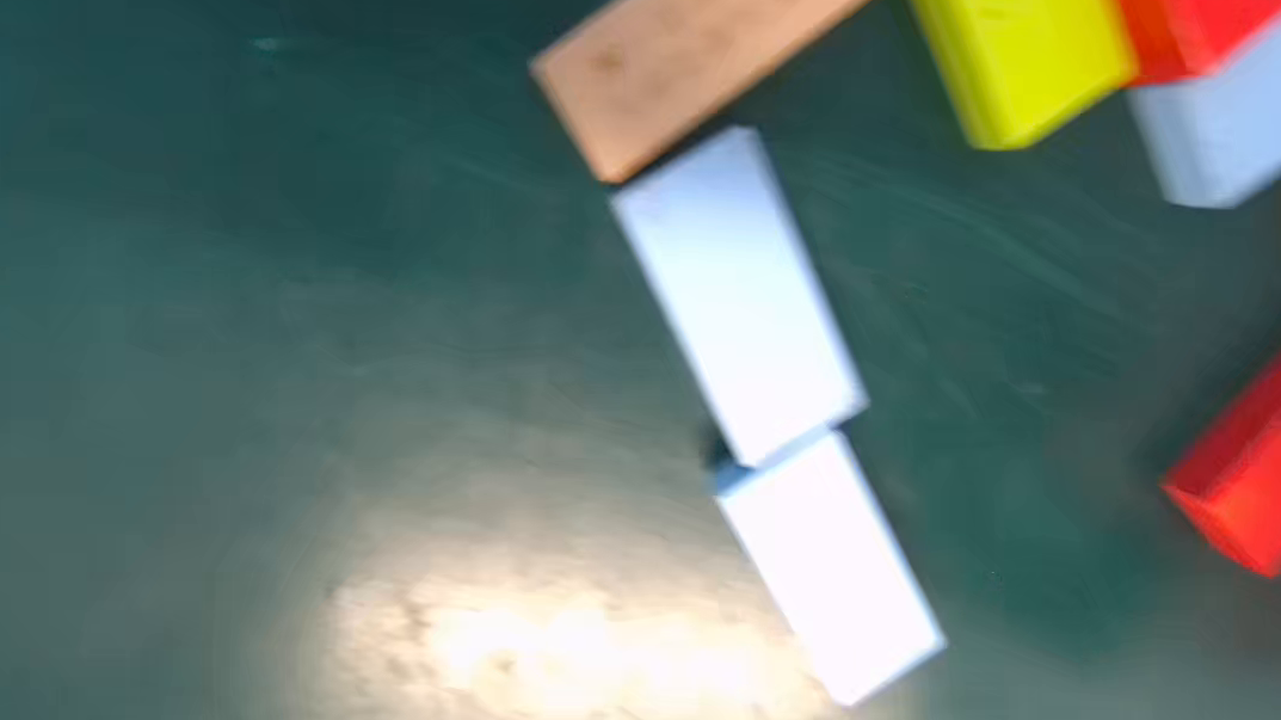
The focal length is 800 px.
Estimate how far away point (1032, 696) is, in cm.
21.6
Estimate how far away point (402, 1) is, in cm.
15.2
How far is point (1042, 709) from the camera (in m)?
0.22
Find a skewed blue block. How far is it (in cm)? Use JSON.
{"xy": [1227, 128], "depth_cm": 17.1}
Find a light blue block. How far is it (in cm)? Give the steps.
Location: (702, 213)
Opposite edges: (678, 157), (810, 433)
Size in the image = sqrt((810 - 678)**2 + (433 - 157)**2) = 306 px
True size ~ 6.1 cm
Depth = focal length * true size / size in the image = 800 * 6.1 / 306 = 15.9 cm
